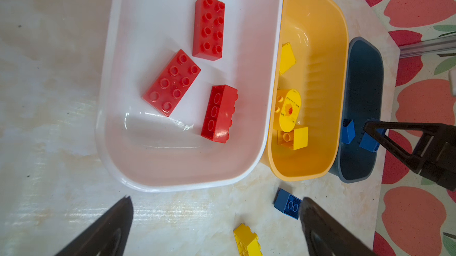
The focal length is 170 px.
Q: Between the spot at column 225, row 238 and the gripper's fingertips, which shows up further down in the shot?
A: The spot at column 225, row 238
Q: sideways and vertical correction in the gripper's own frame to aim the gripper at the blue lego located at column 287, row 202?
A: Right 121 millimeters, down 175 millimeters
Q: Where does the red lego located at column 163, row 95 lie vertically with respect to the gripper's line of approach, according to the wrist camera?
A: Up 17 millimeters
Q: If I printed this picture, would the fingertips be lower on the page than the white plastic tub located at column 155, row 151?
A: Yes
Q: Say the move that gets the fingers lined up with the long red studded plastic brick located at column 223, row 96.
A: Right 11 millimeters, up 6 millimeters
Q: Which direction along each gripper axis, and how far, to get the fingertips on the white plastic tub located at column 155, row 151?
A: Left 67 millimeters, down 41 millimeters, forward 93 millimeters
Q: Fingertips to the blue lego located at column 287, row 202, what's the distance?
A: Approximately 249 millimeters
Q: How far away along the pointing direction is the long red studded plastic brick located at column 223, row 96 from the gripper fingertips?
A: Approximately 127 millimeters
